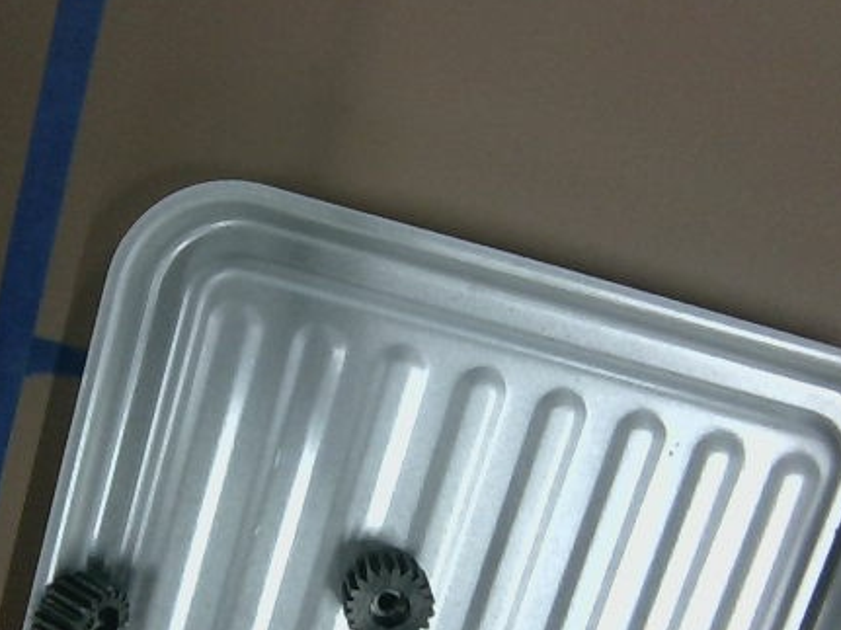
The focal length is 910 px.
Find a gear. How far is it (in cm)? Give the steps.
Pixel: (389, 599)
Edges: (346, 612), (428, 584)
Apparent size = √((428 − 346)² + (612 − 584)²) = 87 px
Actual size ≈ 2.0 cm
Depth = focal length × actual size / apparent size = 910 × 2.0 / 87 = 20.9 cm
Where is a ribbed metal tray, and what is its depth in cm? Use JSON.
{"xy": [658, 502], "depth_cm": 22.1}
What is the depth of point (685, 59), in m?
0.205
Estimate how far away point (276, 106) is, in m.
0.206
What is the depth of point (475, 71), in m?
0.205
